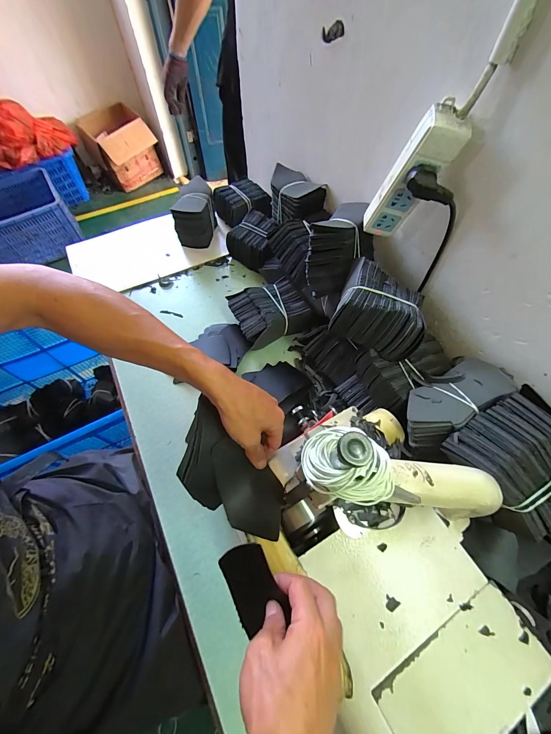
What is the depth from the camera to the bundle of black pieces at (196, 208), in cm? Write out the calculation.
Opposite edges: (194, 176), (206, 248)
Physical span parallel to the image plane ~ 19.1 cm
Span in pixels = sqrt((206 - 194)**2 + (248 - 176)**2) = 73 px
Focal length ~ 300 px
Depth = focal length * physical span / span in pixels = 300 * 19.1 / 73 = 78.5 cm
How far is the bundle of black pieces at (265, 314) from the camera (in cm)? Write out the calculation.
Opposite edges: (238, 326), (304, 299)
Physical span parallel to the image plane ~ 15.7 cm
Span in pixels = sqrt((304 - 238)**2 + (326 - 299)**2) = 71 px
Depth = focal length * physical span / span in pixels = 300 * 15.7 / 71 = 66.3 cm
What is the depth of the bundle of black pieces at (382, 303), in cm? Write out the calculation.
Opposite edges: (342, 292), (424, 333)
Physical span parallel to the image plane ~ 14.6 cm
Span in pixels = sqrt((424 - 342)**2 + (333 - 292)**2) = 92 px
Depth = focal length * physical span / span in pixels = 300 * 14.6 / 92 = 47.6 cm
